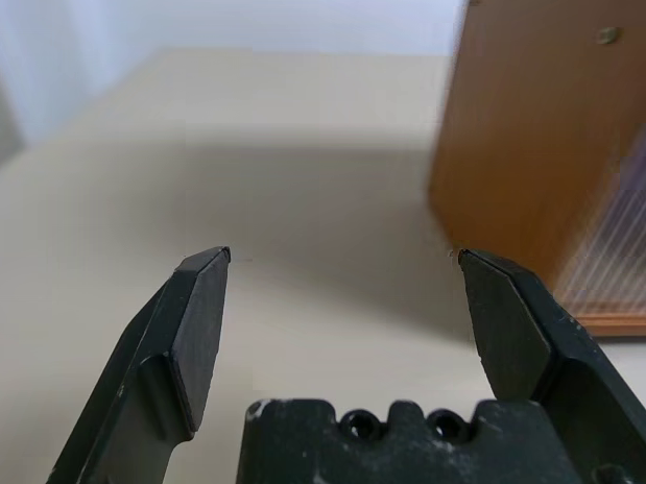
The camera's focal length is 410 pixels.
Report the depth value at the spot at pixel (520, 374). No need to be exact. Approximately 0.08 metres.
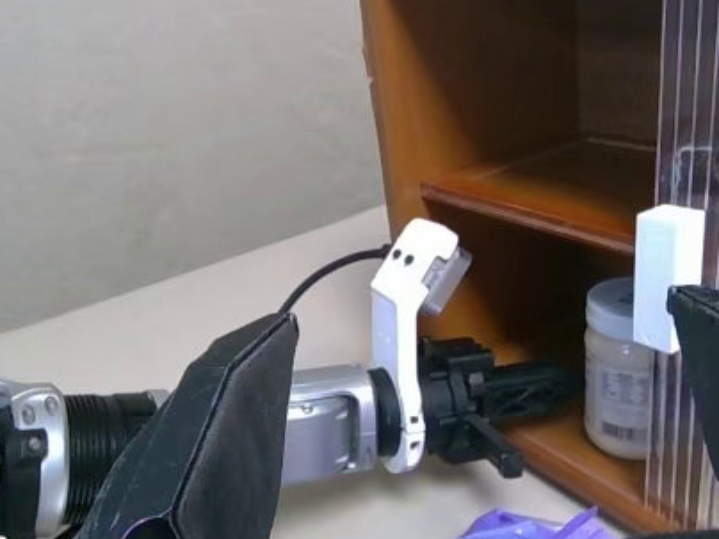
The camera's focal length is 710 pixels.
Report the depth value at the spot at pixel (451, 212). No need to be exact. Approximately 0.49 metres.
